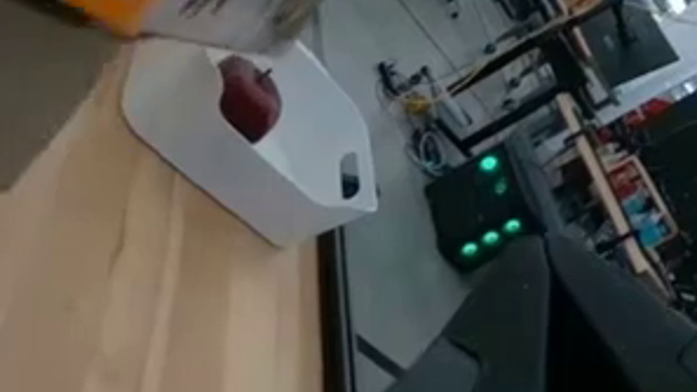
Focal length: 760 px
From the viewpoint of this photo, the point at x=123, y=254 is 0.5 meters away.
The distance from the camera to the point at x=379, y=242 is 2.9 meters.
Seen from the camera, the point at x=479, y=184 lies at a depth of 3.5 meters.
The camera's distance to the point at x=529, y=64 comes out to 4.0 meters.
